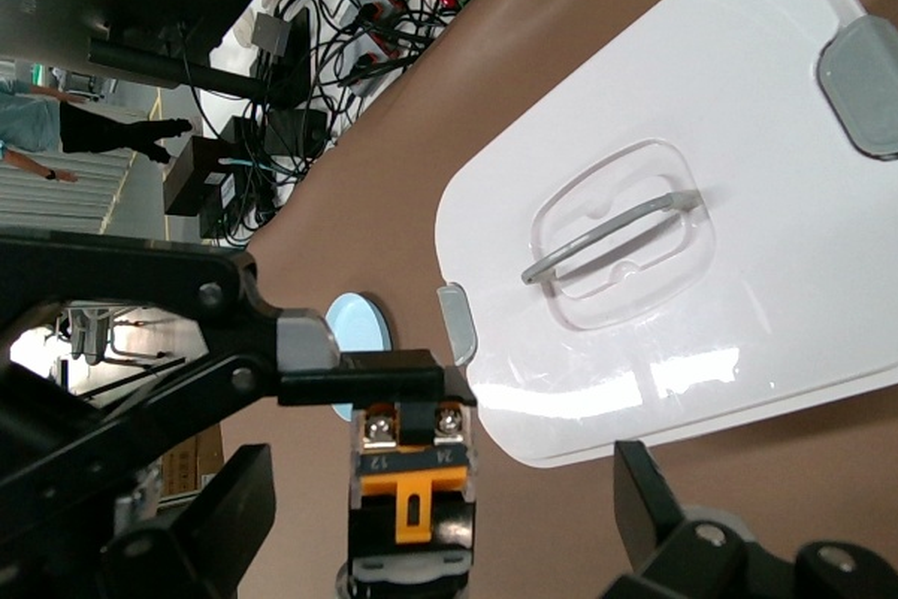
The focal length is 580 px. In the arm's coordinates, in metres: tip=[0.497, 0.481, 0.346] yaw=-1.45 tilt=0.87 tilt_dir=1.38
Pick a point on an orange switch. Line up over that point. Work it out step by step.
Orange switch: at (411, 478)
Spot straight below the gripper: (443, 453)
Offset right in the picture ≈ 0.013 m (measured parallel to the ground, though from here the point appears left of the landing spot)
Offset up in the picture ≈ -0.001 m
Picture right, in the arm's axes = (cos(yaw), sin(yaw)) = (cos(-1.45), sin(-1.45)) = (0.121, -0.993)
Picture up, in the arm's axes = (-sin(yaw), cos(yaw)) = (0.993, 0.121)
Move = offset right × picture right + offset up × picture up = 0.013 × (0.121, -0.993) + (-0.001) × (0.993, 0.121) = (0.001, -0.013) m
Goal = tip + move = (0.497, 0.481) + (0.001, -0.013) = (0.498, 0.468) m
Distance to move = √(0.001² + (-0.013)²) = 0.013 m
Already lined up (within 0.02 m)? 0.013 < 0.02, so yes
